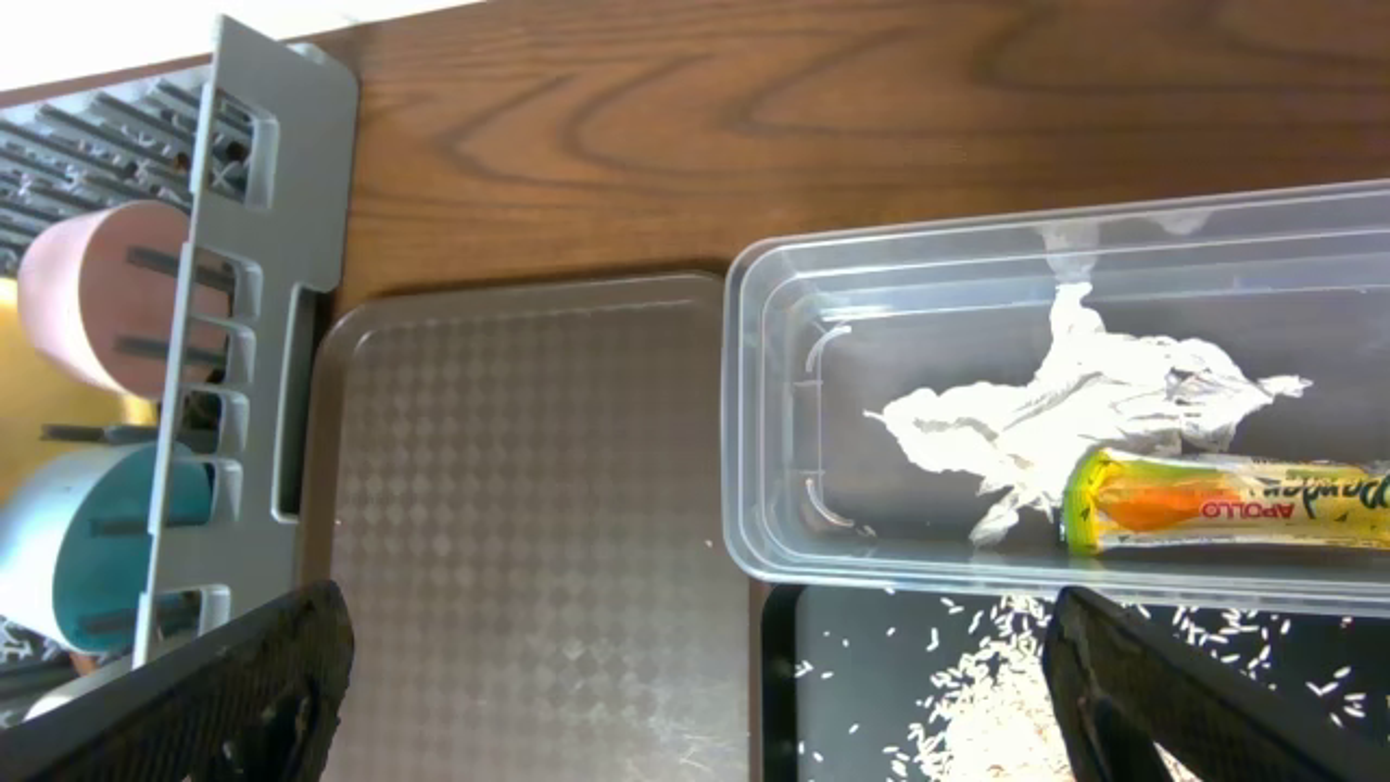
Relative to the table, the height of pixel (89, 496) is 12 centimetres.
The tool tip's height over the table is 27 centimetres.
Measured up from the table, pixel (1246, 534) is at 3 centimetres.
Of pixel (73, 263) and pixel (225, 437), pixel (73, 263) is higher.
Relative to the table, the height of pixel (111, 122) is 7 centimetres.
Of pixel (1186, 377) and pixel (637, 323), pixel (637, 323) is lower.
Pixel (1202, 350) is 2 centimetres above the table.
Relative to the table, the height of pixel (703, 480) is 0 centimetres.
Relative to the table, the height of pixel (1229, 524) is 3 centimetres.
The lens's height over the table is 37 centimetres.
